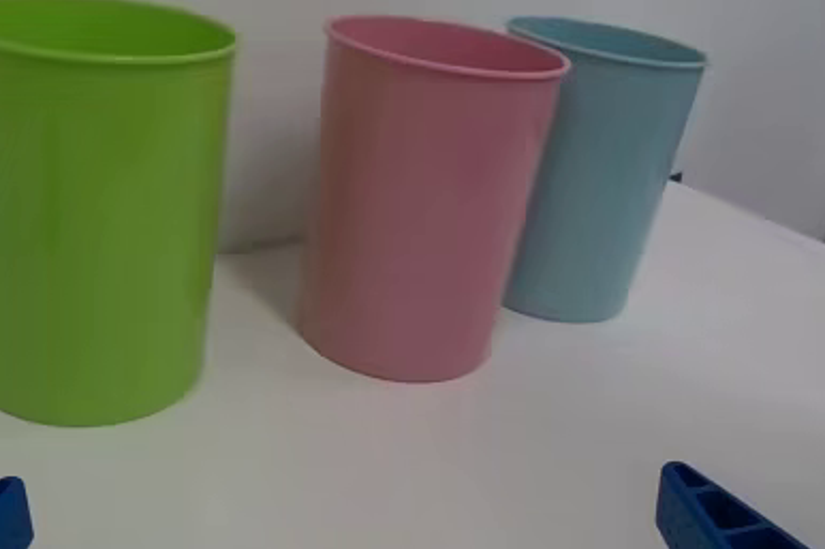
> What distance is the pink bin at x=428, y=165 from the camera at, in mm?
519
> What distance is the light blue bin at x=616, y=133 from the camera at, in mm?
628
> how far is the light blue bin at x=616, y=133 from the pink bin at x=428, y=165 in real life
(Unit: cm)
19.0
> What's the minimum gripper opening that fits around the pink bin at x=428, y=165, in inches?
5.4
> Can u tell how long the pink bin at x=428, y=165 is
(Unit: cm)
26.6
